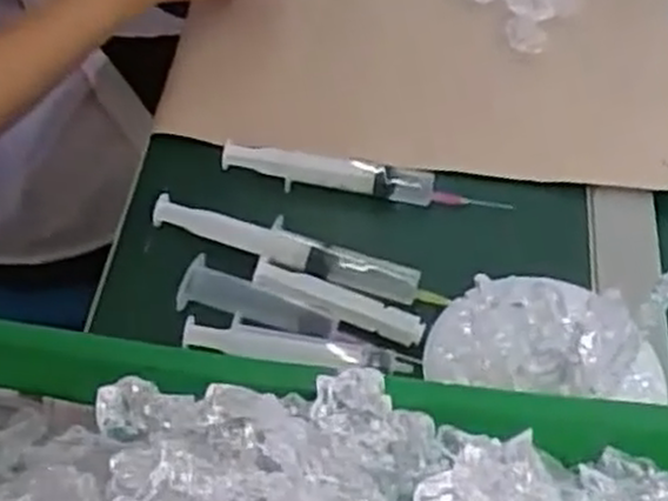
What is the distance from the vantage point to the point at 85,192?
0.746 m

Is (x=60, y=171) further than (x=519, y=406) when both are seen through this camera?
Yes

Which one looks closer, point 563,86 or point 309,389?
point 309,389

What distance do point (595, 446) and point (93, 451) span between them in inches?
9.03

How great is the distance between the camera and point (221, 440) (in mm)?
377

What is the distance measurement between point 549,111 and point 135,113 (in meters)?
0.352

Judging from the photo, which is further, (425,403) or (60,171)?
(60,171)

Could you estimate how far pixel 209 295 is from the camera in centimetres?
52.2

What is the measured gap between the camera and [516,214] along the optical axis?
0.590 m

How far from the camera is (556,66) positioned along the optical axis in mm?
665

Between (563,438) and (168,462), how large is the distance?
0.585ft

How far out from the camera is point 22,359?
420 mm

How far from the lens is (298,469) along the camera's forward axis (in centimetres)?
34.5

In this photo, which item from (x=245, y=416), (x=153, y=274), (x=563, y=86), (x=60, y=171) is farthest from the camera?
(x=60, y=171)

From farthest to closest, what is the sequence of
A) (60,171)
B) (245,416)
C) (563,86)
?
1. (60,171)
2. (563,86)
3. (245,416)

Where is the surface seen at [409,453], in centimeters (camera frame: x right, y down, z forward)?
(3.3, 8.8, 38.5)

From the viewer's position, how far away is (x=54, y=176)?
74.4cm

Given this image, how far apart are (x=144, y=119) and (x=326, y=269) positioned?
313 mm

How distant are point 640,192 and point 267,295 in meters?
0.259

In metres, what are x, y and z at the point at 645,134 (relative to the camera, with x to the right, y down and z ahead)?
(0.209, -0.078, 0.608)

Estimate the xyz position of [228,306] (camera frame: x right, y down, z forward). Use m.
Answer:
(-0.062, 0.033, 0.521)

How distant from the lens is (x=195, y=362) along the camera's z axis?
0.410 meters

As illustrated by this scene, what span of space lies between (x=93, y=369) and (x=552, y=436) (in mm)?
213
